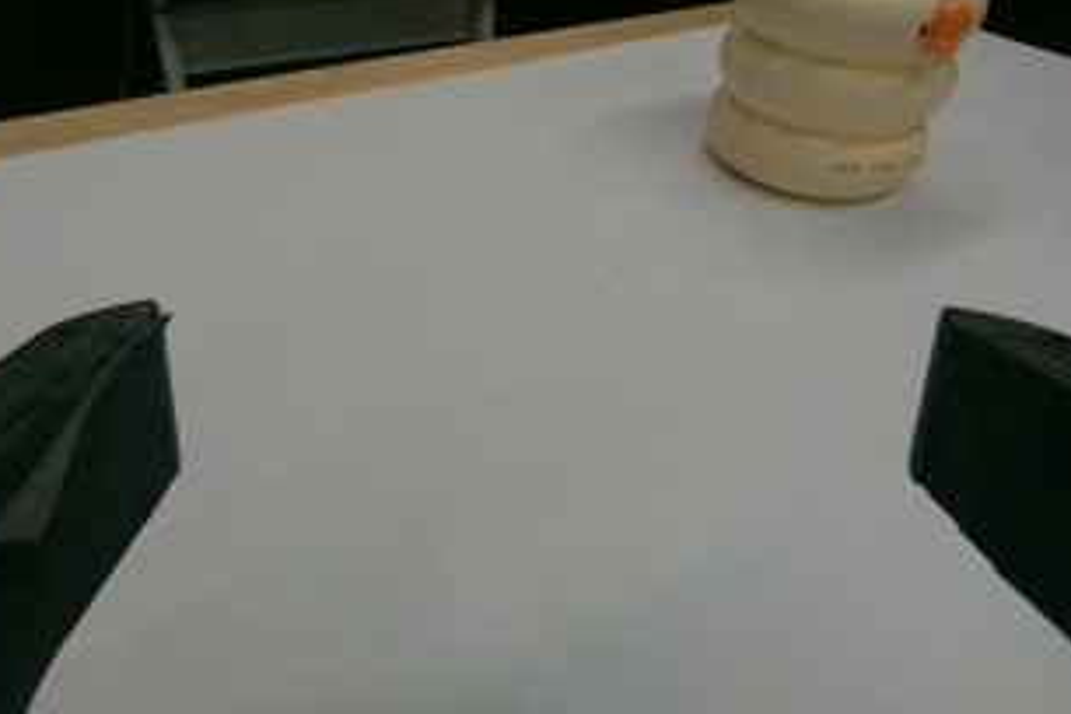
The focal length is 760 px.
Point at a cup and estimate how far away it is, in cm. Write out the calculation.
Location: (862, 5)
Opposite edges: (723, 42), (949, 87)
Size in pixels = sqrt((949 - 723)**2 + (87 - 42)**2) = 230 px
Actual size ~ 9.6 cm
Distance from the camera = focal length * actual size / size in pixels = 760 * 9.6 / 230 = 31.7 cm
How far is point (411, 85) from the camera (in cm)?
45.2
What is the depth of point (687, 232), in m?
0.329
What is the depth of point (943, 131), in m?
0.428
